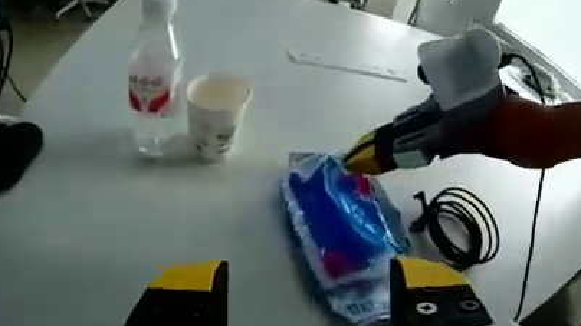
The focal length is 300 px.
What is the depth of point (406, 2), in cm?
369.7
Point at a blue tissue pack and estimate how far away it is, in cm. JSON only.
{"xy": [347, 226], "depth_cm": 27.1}
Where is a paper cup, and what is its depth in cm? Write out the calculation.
Position in the image: (219, 96)
Edges: (219, 75), (219, 160)
Size in pixels = 160 - 75 = 85 px
Real size ≈ 9.5 cm
Distance = focal length · real size / size in pixels = 300 · 9.5 / 85 = 33.5 cm
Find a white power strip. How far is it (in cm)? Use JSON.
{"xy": [305, 59], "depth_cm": 62.2}
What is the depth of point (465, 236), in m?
0.35
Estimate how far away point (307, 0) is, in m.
1.06
